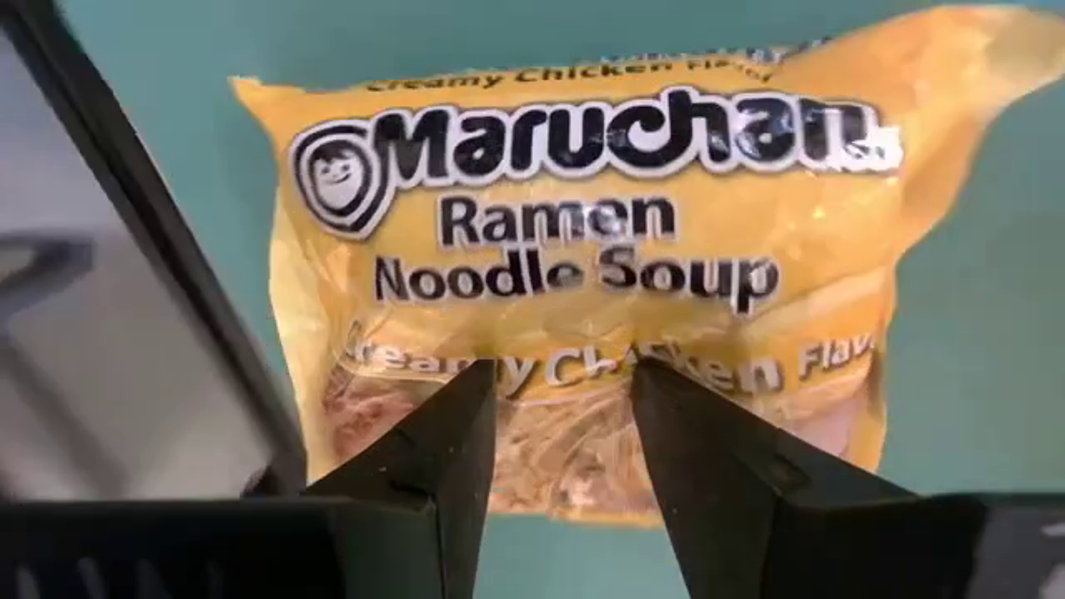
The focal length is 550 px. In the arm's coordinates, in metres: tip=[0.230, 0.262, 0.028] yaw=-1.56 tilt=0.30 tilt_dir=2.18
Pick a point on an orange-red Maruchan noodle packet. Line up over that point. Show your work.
Orange-red Maruchan noodle packet: pixel (559, 218)
Spot straight below the gripper: (581, 392)
Offset right in the picture ≈ -0.006 m
Offset up in the picture ≈ 0.037 m
Picture right, in the arm's axes = (cos(yaw), sin(yaw)) = (cos(-1.56), sin(-1.56)) = (0.011, -1.000)
Picture up, in the arm's axes = (-sin(yaw), cos(yaw)) = (1.000, 0.011)
Move = offset right × picture right + offset up × picture up = -0.006 × (0.011, -1.000) + 0.037 × (1.000, 0.011) = (0.037, 0.006) m
Goal = tip + move = (0.230, 0.262) + (0.037, 0.006) = (0.267, 0.268) m
Distance to move = √(0.037² + 0.006²) = 0.037 m
Lined up already (within 0.02 m)? 0.037 ≥ 0.02, so no
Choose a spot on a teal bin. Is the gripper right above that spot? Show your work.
Teal bin: pixel (977, 326)
Spot straight below the gripper: (581, 392)
Offset right in the picture ≈ 0.084 m
Offset up in the picture ≈ 0.005 m
Picture right, in the arm's axes = (cos(yaw), sin(yaw)) = (cos(-1.56), sin(-1.56)) = (0.011, -1.000)
Picture up, in the arm's axes = (-sin(yaw), cos(yaw)) = (1.000, 0.011)
Move = offset right × picture right + offset up × picture up = 0.084 × (0.011, -1.000) + 0.005 × (1.000, 0.011) = (0.006, -0.084) m
Goal = tip + move = (0.230, 0.262) + (0.006, -0.084) = (0.236, 0.178) m
Distance to move = √(0.006² + (-0.084)²) = 0.084 m
Lined up (within 0.02 m)? 0.084 ≥ 0.02, so no
